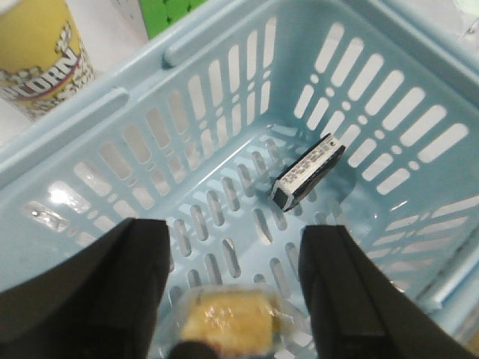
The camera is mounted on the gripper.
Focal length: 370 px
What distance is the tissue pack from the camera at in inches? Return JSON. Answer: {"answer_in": 13.3}
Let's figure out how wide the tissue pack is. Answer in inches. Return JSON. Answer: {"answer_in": 1.2}
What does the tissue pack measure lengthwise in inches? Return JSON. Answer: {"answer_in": 3.3}
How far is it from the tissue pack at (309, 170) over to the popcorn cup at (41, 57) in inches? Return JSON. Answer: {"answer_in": 9.8}
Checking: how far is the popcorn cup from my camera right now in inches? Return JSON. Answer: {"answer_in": 12.0}
